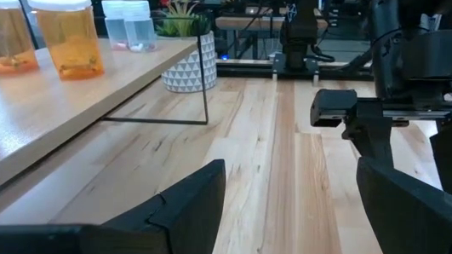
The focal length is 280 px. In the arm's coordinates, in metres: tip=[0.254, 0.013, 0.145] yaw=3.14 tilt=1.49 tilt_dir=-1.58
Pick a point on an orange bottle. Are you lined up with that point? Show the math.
Orange bottle: at (63, 8)
Going straight down, the gripper lands: below the picture
Offset right in the picture ≈ -0.181 m
Offset up in the picture ≈ 0.157 m
Picture right, in the arm's axes = (cos(yaw), sin(yaw)) = (cos(3.14), sin(3.14)) = (-1.000, 0.002)
Picture up, in the arm's axes = (-sin(yaw), cos(yaw)) = (-0.002, -1.000)
Move = offset right × picture right + offset up × picture up = -0.181 × (-1.000, 0.002) + 0.157 × (-0.002, -1.000) = (0.181, -0.157) m
Target = tip + move = (0.254, 0.013) + (0.181, -0.157) = (0.435, -0.144) m
Length of the move = √(0.181² + (-0.157)²) = 0.240 m
Lined up (within 0.02 m)? 0.240 ≥ 0.02, so no
